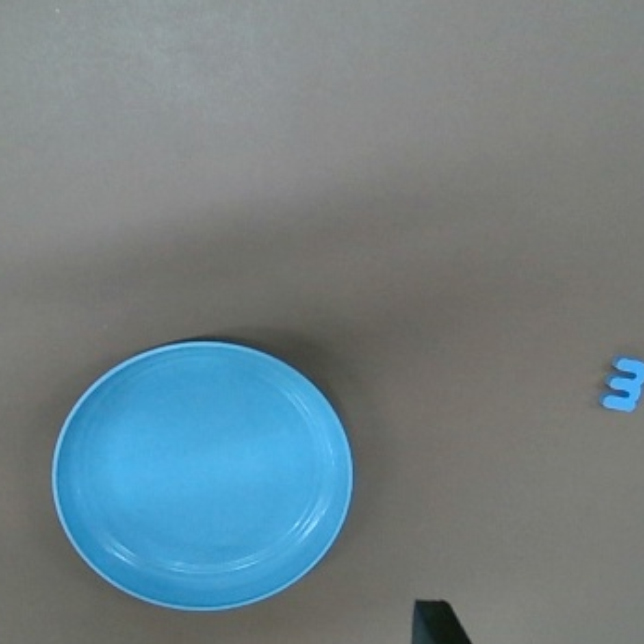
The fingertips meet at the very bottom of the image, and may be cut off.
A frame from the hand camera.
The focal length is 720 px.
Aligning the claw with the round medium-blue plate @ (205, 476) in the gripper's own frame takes 0.8 inches left and 2.2 inches down.
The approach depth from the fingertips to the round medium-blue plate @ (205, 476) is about 12.8 inches.
